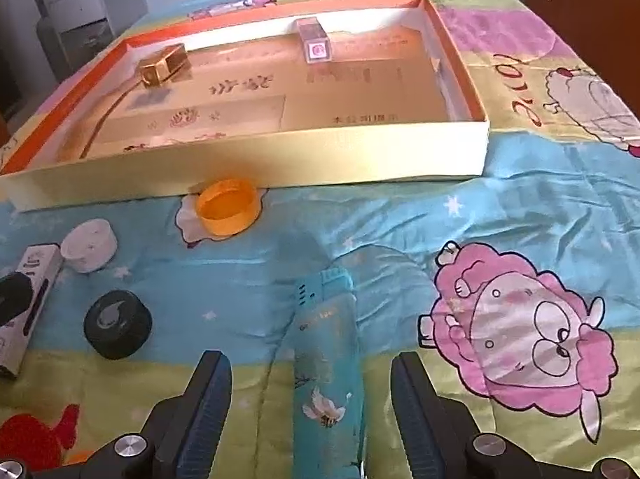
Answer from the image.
Suppose the cartoon-print cloth seen at [561, 290] and a cup placed at the exact middle of the image trade positions. Which way does the cartoon-print cloth seen at [561, 290] travel, left or right?
A) left B) right

A)

Is it true or false that the black cap seen at [117, 322] lies on the side of the orange cap seen at [226, 208] opposite the right?
A) true B) false

A)

Pulling the cartoon-print cloth seen at [561, 290] toward the side edge of the photo it's closest to: left or right?
A) left B) right

B)

Does a tool sliding straight from the orange cap seen at [226, 208] to the white cap seen at [90, 246] move toward the image's right edge?
A) yes B) no

B)

Would a gripper starting at the right edge of the image have less or more risk of hitting the black cap seen at [117, 322] than one at the left edge?
A) more B) less

B)

